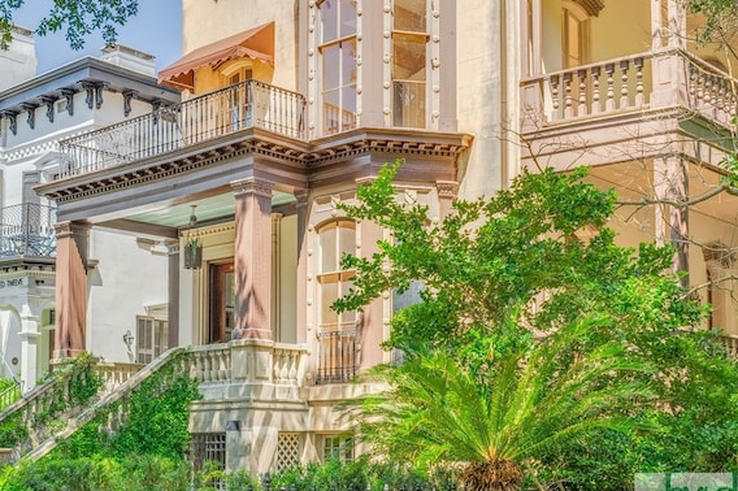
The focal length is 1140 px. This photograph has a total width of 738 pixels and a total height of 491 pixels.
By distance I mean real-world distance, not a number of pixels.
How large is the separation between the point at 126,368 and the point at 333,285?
4.65 m

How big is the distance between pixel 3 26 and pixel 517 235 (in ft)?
25.0

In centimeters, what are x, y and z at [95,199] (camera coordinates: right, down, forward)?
(-536, -90, 2218)

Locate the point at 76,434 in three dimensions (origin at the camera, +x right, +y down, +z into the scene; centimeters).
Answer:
(-481, 310, 1855)

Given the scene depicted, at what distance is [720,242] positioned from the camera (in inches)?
857

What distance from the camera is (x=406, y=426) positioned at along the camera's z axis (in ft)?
37.5

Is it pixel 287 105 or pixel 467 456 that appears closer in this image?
pixel 467 456

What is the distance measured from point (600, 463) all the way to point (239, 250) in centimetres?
861

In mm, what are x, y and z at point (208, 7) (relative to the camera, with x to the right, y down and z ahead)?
(-3354, -4983, 23716)

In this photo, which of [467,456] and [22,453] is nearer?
[467,456]

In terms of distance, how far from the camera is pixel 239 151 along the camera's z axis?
1935 cm

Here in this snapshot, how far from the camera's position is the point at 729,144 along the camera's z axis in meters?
18.1

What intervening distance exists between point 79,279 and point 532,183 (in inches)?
454

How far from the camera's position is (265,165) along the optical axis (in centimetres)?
1944

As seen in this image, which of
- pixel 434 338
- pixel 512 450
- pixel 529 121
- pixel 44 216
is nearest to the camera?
pixel 512 450

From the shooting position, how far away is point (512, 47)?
19.0 metres

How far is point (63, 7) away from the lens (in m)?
15.5

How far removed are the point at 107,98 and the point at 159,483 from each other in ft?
51.7

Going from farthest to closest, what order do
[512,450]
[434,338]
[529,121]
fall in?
[529,121]
[434,338]
[512,450]

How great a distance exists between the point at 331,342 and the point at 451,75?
16.5ft

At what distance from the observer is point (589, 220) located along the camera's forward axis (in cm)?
1393

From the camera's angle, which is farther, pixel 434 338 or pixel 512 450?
pixel 434 338

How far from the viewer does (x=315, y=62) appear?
2055cm
